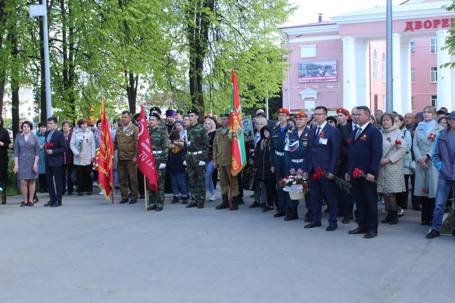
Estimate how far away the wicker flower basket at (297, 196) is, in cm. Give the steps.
Opposite edges: (289, 196), (304, 195)
Physical size ≈ 26.5 cm
Apparent size = √((304 − 289)² + (196 − 195)²) = 15 px
Focal length ≈ 540 px
Depth = focal length × physical size ÷ apparent size = 540 × 26.5 ÷ 15 = 954.0 cm
